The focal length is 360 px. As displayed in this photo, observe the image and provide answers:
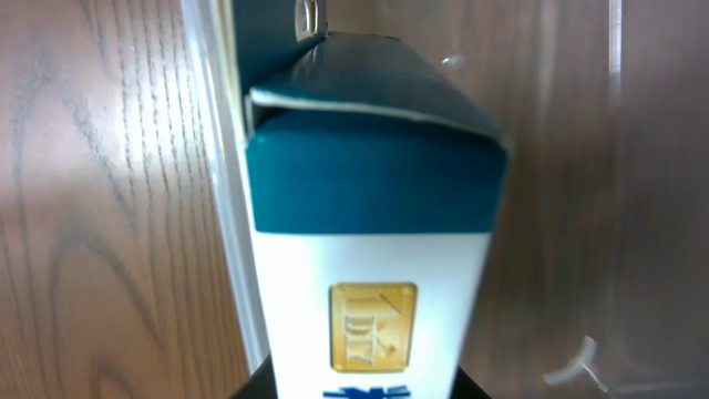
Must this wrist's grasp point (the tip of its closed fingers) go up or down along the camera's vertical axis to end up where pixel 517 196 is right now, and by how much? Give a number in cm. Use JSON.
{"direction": "up", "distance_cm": 3.6}

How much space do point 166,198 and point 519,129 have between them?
20.7 centimetres

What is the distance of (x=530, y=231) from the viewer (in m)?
0.206

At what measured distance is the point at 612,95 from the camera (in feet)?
0.617

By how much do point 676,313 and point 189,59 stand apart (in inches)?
12.46

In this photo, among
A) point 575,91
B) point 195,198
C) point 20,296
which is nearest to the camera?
point 575,91

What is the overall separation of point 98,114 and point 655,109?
0.309m

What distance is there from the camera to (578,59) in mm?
186

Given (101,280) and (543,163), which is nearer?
(543,163)

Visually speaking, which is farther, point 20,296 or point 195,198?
point 20,296

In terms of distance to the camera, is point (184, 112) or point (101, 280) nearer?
point (184, 112)

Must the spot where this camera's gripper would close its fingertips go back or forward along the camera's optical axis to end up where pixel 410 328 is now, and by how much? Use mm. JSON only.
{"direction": "back", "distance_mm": 47}

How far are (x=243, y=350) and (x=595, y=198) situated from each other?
0.764 feet

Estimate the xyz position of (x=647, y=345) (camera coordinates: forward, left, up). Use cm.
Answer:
(21.5, -17.9, -8.9)

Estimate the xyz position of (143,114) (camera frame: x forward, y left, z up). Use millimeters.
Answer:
(206, 120, 48)

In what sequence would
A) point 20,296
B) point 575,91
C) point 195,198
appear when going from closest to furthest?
point 575,91
point 195,198
point 20,296

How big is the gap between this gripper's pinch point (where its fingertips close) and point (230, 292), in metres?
0.154

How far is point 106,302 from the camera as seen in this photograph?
23.4 centimetres

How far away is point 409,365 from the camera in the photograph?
0.050 m

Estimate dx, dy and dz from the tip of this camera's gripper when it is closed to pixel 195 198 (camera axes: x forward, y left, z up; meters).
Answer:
(0.120, 0.093, 0.034)

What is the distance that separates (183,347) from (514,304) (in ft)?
0.702

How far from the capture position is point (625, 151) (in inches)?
7.61

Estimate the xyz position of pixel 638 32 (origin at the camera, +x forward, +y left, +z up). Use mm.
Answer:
(181, -146, 84)

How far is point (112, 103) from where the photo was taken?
20.6 cm

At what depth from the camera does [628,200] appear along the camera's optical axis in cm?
19.8

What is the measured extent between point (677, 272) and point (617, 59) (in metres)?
0.126

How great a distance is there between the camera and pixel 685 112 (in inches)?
7.37
